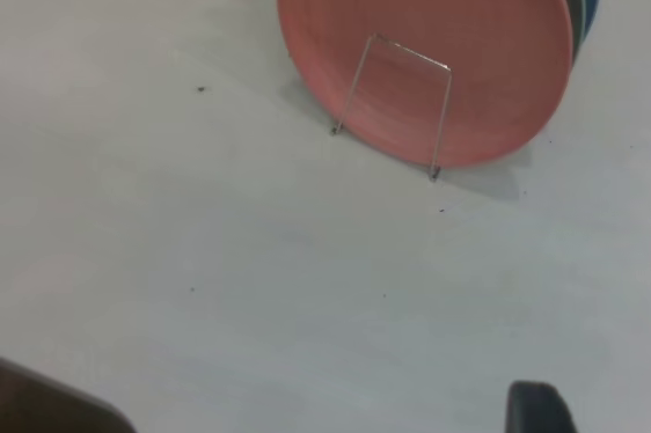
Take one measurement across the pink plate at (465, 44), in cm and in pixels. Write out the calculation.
Actual span ≈ 19.6 cm
Opposite edges: (301, 76), (568, 76)
Span in the image = 568 − 301 = 267 px
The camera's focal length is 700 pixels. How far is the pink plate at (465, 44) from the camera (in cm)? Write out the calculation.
Distance from the camera = focal length × actual span / span in the image = 700 × 19.6 / 267 = 51.4 cm
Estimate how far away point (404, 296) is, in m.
0.48
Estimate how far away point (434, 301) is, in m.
0.48
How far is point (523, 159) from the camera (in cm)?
55.5
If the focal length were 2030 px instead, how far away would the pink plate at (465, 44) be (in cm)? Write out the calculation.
Distance from the camera = focal length × actual span / span in the image = 2030 × 19.6 / 267 = 149.0 cm
